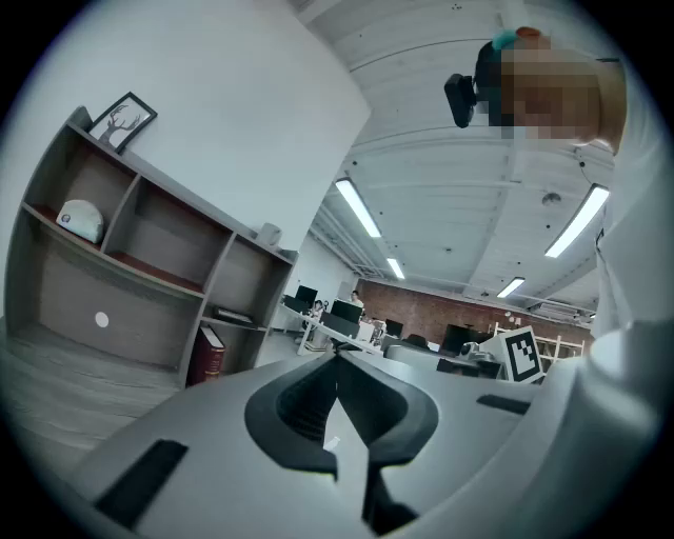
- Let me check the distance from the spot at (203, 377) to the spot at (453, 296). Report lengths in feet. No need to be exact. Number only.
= 18
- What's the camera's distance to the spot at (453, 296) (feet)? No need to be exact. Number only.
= 14
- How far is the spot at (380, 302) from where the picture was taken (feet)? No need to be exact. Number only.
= 17
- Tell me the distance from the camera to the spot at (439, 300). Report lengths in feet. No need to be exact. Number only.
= 14
